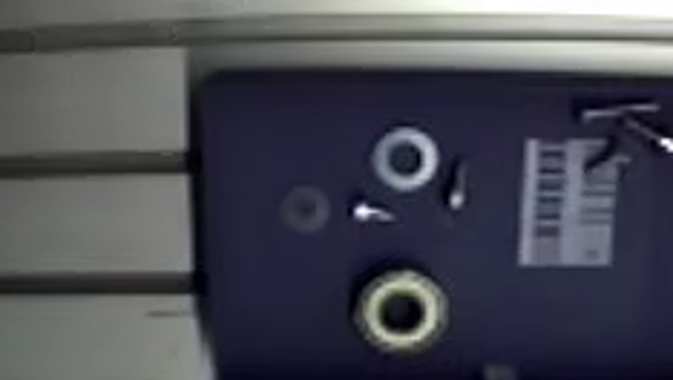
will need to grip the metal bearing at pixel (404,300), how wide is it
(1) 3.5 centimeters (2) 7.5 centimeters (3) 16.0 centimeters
1

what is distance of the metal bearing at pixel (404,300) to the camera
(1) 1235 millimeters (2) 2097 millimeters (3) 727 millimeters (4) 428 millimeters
4

